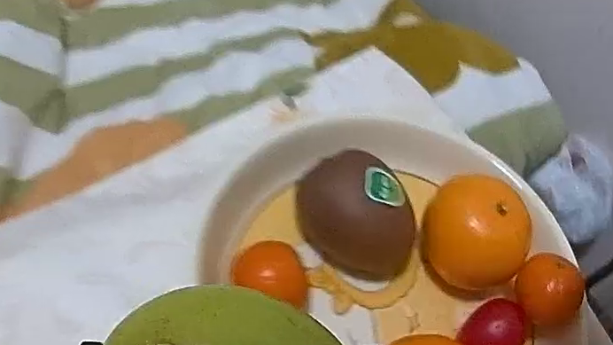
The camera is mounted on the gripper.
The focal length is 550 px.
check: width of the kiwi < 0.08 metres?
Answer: yes
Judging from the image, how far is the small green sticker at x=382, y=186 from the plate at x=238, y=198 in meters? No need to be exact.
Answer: 0.07 metres
